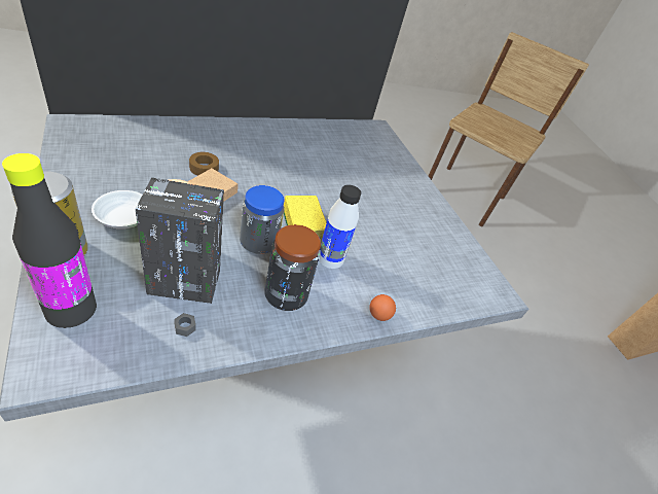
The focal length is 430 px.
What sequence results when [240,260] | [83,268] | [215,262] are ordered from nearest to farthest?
[83,268] < [215,262] < [240,260]

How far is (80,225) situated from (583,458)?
1785mm

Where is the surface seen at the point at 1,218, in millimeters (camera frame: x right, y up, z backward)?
(-1350, 117, -1788)

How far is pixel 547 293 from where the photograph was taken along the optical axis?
2.163 metres

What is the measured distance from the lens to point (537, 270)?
89.69 inches

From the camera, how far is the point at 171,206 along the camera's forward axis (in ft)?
1.681

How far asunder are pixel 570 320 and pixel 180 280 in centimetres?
202.3

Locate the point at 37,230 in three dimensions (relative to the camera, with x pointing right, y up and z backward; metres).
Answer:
(-0.298, 0.017, -0.444)

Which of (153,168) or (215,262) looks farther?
(153,168)

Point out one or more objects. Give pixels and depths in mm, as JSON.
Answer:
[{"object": "bottle", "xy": [339, 227], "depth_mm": 655}, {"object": "jar", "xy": [292, 267], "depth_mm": 566}, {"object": "box", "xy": [180, 239], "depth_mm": 531}, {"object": "nut", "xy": [185, 319], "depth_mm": 584}]

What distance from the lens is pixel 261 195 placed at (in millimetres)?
658

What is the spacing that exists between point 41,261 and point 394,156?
74.9 cm

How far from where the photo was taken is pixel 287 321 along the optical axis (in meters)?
0.625

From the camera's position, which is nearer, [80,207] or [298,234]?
[298,234]

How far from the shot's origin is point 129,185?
0.756m

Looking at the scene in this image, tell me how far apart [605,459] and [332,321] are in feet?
5.031

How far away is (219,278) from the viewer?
2.148ft

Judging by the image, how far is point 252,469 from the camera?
131.8 cm
